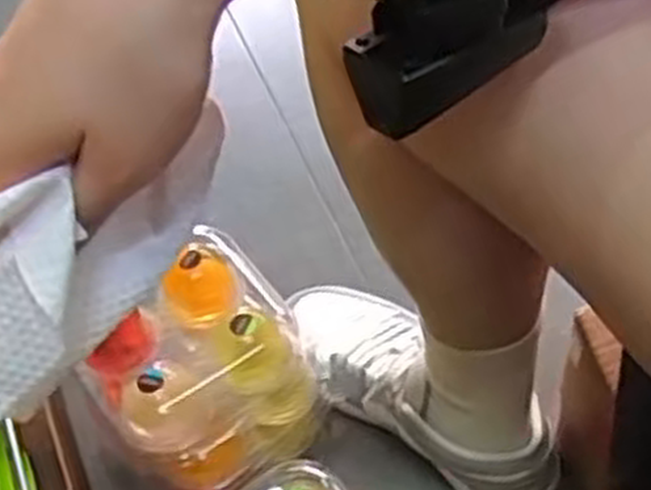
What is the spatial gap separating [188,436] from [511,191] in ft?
1.040

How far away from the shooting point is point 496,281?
0.518 meters

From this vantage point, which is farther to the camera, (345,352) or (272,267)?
(272,267)

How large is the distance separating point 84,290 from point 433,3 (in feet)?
0.513

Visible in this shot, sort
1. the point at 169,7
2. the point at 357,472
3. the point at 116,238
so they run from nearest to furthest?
1. the point at 169,7
2. the point at 116,238
3. the point at 357,472

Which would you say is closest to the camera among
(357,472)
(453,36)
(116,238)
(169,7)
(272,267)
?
(169,7)

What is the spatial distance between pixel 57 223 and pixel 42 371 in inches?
2.09

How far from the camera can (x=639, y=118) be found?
37.8 centimetres

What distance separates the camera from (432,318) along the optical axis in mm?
528

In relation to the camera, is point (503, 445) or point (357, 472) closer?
point (503, 445)

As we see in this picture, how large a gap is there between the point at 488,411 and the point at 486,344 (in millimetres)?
68

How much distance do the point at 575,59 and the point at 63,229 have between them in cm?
19.8

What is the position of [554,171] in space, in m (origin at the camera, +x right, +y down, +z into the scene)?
(0.094, -0.031, 0.390)

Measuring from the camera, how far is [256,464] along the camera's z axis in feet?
2.215

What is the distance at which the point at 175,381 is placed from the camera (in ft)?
2.063

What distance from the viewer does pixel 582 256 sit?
40.8cm

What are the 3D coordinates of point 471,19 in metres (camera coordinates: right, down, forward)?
(0.049, -0.074, 0.322)

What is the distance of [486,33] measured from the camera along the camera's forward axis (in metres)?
0.327

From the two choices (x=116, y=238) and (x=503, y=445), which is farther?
(x=503, y=445)

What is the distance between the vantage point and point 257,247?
0.841 metres

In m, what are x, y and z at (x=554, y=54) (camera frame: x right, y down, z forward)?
(0.089, -0.074, 0.373)

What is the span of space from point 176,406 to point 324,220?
0.291m

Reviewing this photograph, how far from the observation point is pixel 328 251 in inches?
33.57
